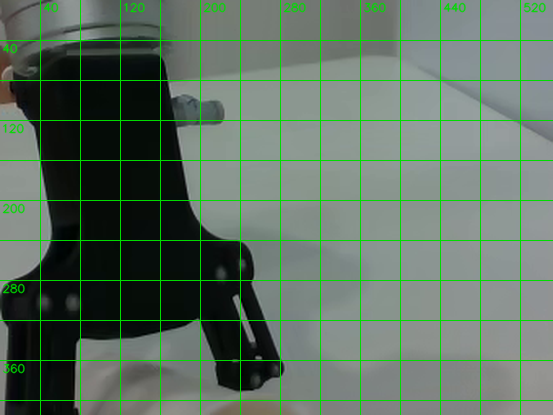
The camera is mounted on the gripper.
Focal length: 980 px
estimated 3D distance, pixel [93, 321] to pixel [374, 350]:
8 inches
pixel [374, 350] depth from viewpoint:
18 inches
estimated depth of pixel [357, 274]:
21 inches
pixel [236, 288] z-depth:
13 inches
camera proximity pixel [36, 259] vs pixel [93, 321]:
Pixel [93, 321]
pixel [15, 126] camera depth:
28 inches
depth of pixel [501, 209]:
24 inches
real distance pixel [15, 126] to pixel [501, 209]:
14 inches
